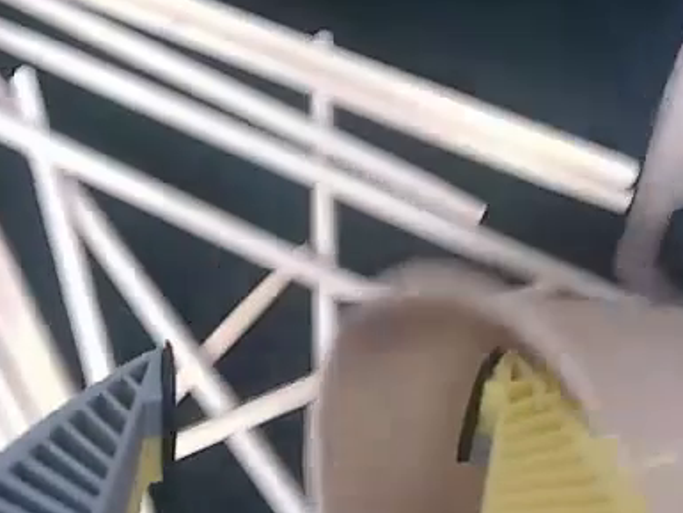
At what distance from the camera does point 536,220 appear?
Around 20.9 centimeters.

In three-dimensional space, how far apart are point 451,6 and point 307,190?
Around 6.2 centimeters.

Say how far point 534,165 is from point 245,435.
Around 10.1 centimeters.

What depth would a depth sensor at the camera report for point 646,231?
Around 20.1 centimeters.

depth from camera for point 245,435
Around 20.9 centimeters.

What's the z-distance of point 307,190 from the camera?
Around 21.7 centimeters.

Tell me the distance from the camera to point 517,228.
Around 21.0 centimeters.

I'd like the distance from the camera to point 534,165.
Around 21.1 centimeters.

